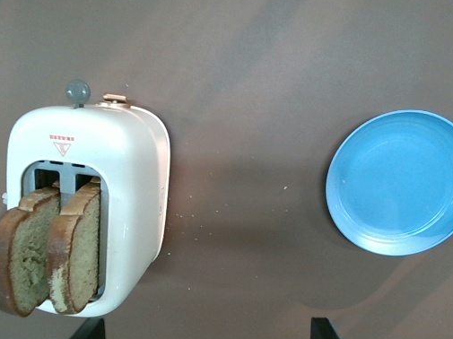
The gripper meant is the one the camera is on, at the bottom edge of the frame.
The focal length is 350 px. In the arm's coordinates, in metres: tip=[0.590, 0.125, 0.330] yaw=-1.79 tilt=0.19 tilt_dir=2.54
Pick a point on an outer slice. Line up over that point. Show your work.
Outer slice: pixel (16, 254)
Spot straight below the gripper: (241, 174)
Error right in the picture ≈ -0.181 m
Error up in the picture ≈ -0.019 m
Picture right, in the arm's axes = (cos(yaw), sin(yaw)) = (cos(-1.79), sin(-1.79)) = (-0.217, -0.976)
Picture up, in the arm's axes = (-sin(yaw), cos(yaw)) = (0.976, -0.217)
Move = error right × picture right + error up × picture up = -0.181 × (-0.217, -0.976) + (-0.019) × (0.976, -0.217) = (0.021, 0.181) m
Target = tip + move = (0.590, 0.125) + (0.021, 0.181) = (0.611, 0.306) m
Distance to move = √(0.021² + 0.181²) = 0.182 m
Lined up before moving (within 0.02 m)? 0.182 ≥ 0.02, so no
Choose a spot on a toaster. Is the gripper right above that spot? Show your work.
Toaster: pixel (112, 140)
Spot straight below the gripper: (241, 174)
Error right in the picture ≈ -0.114 m
Error up in the picture ≈ 0.069 m
Picture right, in the arm's axes = (cos(yaw), sin(yaw)) = (cos(-1.79), sin(-1.79)) = (-0.217, -0.976)
Picture up, in the arm's axes = (-sin(yaw), cos(yaw)) = (0.976, -0.217)
Move = error right × picture right + error up × picture up = -0.114 × (-0.217, -0.976) + 0.069 × (0.976, -0.217) = (0.092, 0.096) m
Target = tip + move = (0.590, 0.125) + (0.092, 0.096) = (0.682, 0.221) m
Distance to move = √(0.092² + 0.096²) = 0.133 m
Lined up (within 0.02 m)? 0.133 ≥ 0.02, so no
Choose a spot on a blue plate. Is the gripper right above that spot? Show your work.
Blue plate: pixel (403, 179)
Spot straight below the gripper: (241, 174)
Error right in the picture ≈ 0.224 m
Error up in the picture ≈ -0.009 m
Picture right, in the arm's axes = (cos(yaw), sin(yaw)) = (cos(-1.79), sin(-1.79)) = (-0.217, -0.976)
Picture up, in the arm's axes = (-sin(yaw), cos(yaw)) = (0.976, -0.217)
Move = error right × picture right + error up × picture up = 0.224 × (-0.217, -0.976) + (-0.009) × (0.976, -0.217) = (-0.057, -0.217) m
Target = tip + move = (0.590, 0.125) + (-0.057, -0.217) = (0.533, -0.092) m
Distance to move = √((-0.057)² + (-0.217)²) = 0.224 m
Lined up (within 0.02 m)? 0.224 ≥ 0.02, so no
